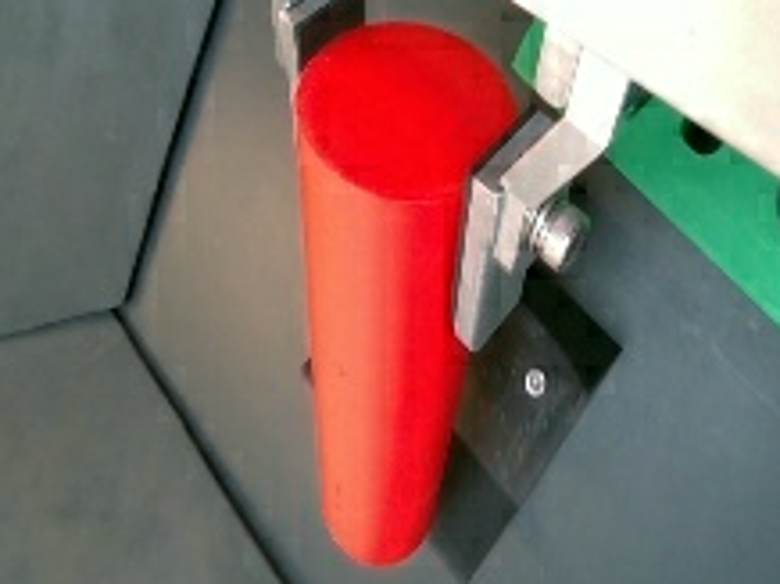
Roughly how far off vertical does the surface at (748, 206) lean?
89°
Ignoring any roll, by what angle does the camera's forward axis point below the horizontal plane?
60°
